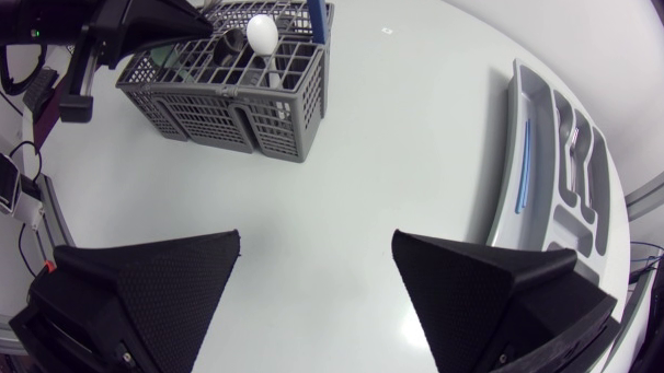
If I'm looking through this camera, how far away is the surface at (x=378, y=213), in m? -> Roughly 0.262 m.
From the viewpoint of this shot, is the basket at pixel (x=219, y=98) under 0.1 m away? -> Nope.
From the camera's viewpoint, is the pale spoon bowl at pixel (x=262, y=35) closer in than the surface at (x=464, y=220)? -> Yep.
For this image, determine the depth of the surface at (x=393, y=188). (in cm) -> Its depth is about 27.3 cm.
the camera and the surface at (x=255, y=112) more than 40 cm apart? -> Nope.
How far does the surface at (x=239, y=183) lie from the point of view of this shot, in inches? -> About 10.6 in from the camera.
